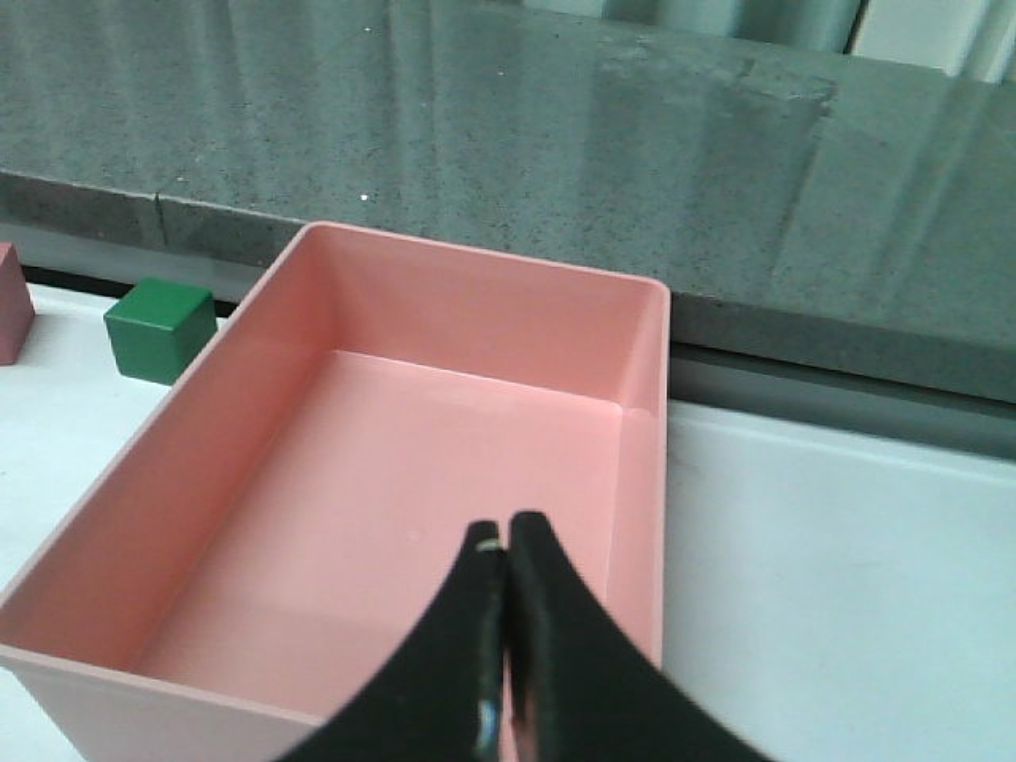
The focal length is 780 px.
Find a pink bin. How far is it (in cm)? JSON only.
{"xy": [653, 340], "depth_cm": 49.1}
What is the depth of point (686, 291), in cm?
50.9
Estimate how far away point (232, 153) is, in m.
0.588
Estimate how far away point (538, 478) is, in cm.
48.7
